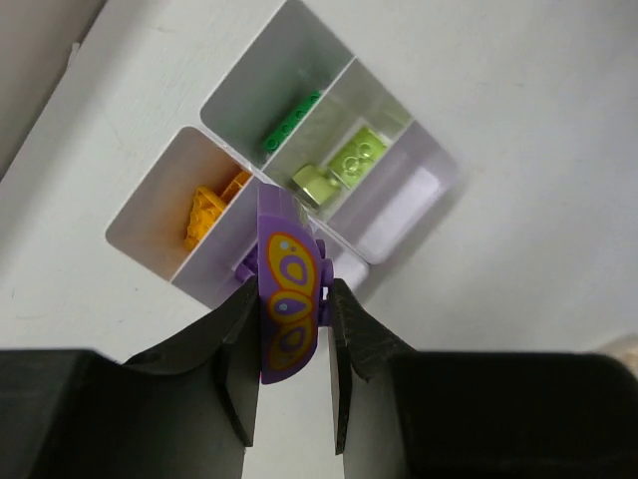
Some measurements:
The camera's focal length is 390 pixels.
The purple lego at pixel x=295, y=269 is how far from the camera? ~13cm
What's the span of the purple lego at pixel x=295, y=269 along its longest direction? ~6cm
